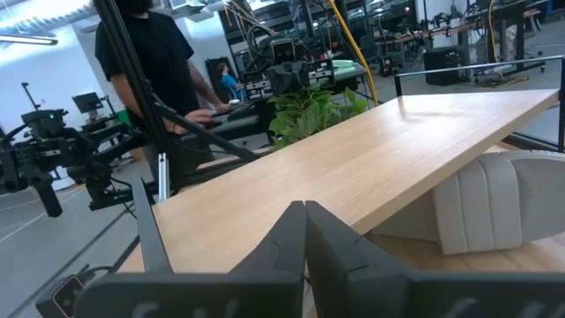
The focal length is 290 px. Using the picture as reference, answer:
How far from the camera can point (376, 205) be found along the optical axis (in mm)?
188

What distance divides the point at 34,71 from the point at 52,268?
386.5cm

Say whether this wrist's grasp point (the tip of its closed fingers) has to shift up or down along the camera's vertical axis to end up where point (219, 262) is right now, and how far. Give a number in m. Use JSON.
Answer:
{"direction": "down", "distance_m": 0.044}

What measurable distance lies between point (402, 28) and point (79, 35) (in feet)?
17.477

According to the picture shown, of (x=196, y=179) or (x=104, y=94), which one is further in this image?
(x=104, y=94)

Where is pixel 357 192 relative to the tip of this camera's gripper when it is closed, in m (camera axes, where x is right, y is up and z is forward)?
(0.046, -0.006, 0.100)

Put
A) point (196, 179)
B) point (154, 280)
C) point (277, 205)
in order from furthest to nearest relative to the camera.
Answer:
point (196, 179)
point (277, 205)
point (154, 280)

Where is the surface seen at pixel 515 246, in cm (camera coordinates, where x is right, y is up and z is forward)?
(24.7, -9.3, 29.7)

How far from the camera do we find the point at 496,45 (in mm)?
3744

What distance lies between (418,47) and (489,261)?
4720mm

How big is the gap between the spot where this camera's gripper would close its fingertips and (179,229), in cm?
15.4

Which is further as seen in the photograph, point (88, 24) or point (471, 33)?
point (88, 24)

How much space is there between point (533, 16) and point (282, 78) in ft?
16.412

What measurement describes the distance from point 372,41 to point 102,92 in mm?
4815

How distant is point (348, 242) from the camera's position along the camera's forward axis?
71 mm

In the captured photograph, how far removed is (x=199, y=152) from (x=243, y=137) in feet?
1.083

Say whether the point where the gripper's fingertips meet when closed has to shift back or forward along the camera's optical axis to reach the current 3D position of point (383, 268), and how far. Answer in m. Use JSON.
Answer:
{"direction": "back", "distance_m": 0.051}

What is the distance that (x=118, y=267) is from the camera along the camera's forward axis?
0.498m

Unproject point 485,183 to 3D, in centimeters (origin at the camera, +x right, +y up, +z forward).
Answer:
(20.1, -2.4, 27.6)

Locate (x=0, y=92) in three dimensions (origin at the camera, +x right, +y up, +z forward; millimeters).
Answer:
(-4379, 1033, 4397)

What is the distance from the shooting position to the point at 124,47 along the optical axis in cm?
67.2

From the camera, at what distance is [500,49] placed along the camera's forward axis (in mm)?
3750

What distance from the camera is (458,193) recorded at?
28.5cm

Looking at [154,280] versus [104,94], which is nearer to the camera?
[154,280]

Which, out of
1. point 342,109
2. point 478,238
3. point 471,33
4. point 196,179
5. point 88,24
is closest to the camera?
point 478,238

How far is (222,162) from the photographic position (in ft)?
2.862

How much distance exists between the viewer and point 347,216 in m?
0.182
